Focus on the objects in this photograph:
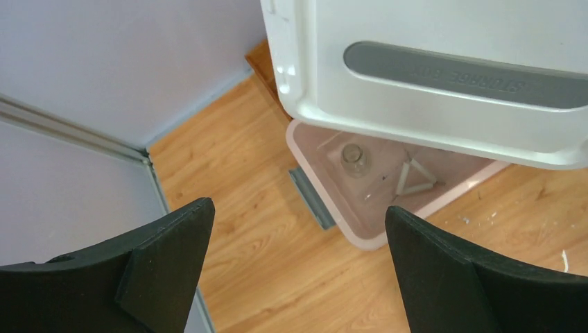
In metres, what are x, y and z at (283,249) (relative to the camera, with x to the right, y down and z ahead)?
(-0.028, 0.147, 0.553)

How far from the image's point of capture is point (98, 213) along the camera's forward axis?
533 mm

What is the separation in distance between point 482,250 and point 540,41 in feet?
0.505

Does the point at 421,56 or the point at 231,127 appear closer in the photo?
the point at 421,56

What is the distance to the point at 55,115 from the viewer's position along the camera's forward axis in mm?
538

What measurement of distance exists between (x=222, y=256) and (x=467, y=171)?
0.466m

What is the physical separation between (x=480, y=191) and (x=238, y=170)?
1.450ft

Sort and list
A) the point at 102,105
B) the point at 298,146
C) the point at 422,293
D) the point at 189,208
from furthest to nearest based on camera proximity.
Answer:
the point at 102,105, the point at 298,146, the point at 189,208, the point at 422,293

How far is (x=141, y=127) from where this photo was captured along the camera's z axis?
66.3cm

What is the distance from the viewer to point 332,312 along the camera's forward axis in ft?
1.649

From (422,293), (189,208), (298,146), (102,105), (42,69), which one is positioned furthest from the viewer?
(102,105)

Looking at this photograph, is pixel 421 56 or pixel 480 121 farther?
pixel 480 121

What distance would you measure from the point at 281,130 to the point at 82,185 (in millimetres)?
380

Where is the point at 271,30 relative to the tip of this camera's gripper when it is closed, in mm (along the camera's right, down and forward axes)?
(-19, -119, 67)

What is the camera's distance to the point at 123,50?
503 mm

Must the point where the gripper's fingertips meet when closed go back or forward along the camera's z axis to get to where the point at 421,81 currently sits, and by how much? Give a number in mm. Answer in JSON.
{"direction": "forward", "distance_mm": 66}

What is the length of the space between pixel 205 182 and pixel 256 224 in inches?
5.88

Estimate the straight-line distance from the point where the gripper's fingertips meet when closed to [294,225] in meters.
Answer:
0.417

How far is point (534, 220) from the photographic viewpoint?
44.8cm

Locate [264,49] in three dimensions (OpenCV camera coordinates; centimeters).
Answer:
(-7.2, -24.9, 62.1)

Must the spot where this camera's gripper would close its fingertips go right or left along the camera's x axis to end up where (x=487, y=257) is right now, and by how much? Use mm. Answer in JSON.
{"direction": "right", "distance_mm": 53}

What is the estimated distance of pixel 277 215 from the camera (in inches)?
22.50

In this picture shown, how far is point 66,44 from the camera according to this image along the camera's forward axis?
454 millimetres

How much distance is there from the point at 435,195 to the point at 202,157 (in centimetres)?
47.0

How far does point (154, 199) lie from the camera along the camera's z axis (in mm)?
682

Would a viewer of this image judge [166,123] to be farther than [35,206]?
Yes

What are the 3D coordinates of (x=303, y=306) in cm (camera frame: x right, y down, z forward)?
(0.7, 23.8, 51.9)
